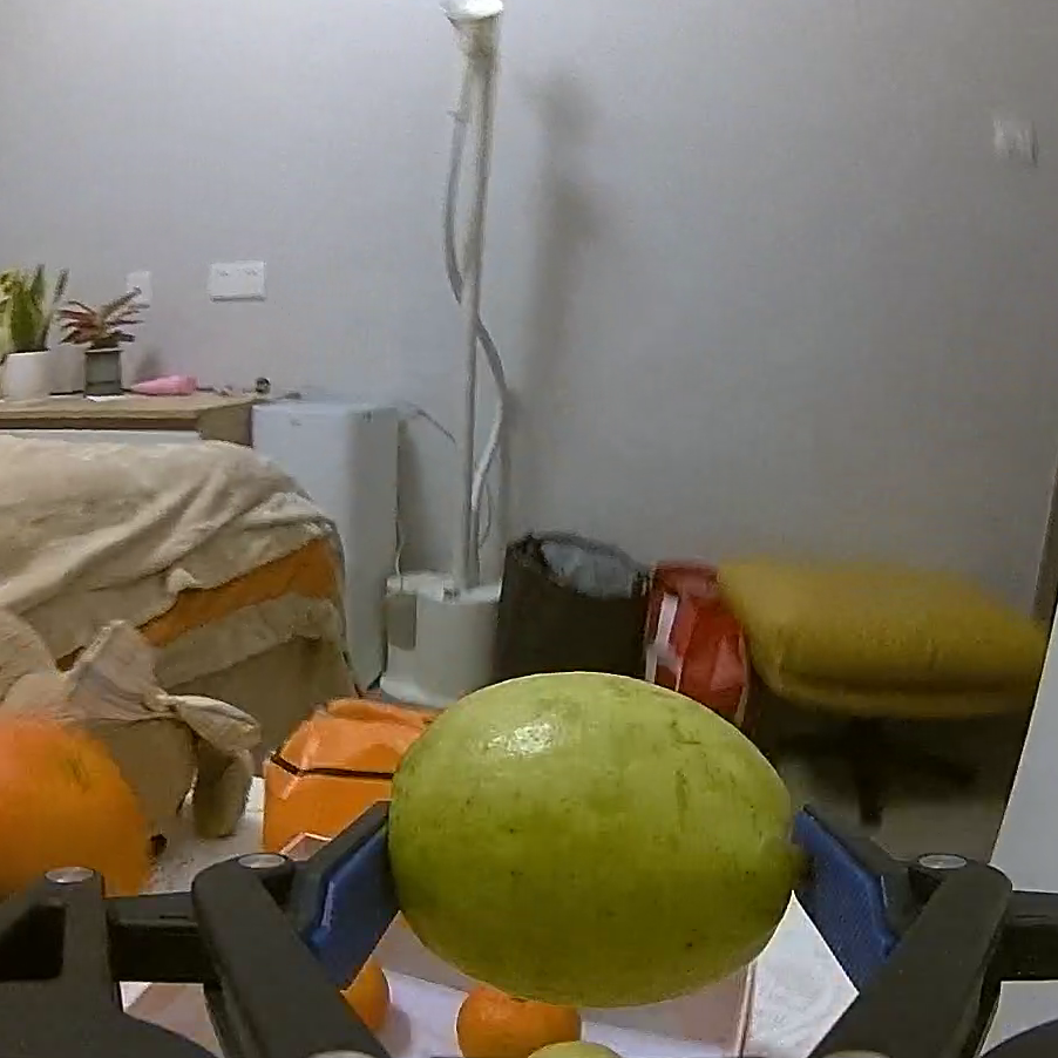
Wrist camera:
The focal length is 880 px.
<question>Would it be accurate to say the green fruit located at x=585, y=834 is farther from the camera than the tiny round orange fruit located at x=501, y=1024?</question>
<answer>No.</answer>
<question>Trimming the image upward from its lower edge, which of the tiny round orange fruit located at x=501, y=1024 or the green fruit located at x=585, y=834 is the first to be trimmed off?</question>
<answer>The tiny round orange fruit.</answer>
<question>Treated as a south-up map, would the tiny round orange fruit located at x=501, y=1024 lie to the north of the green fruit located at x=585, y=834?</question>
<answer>Yes.</answer>
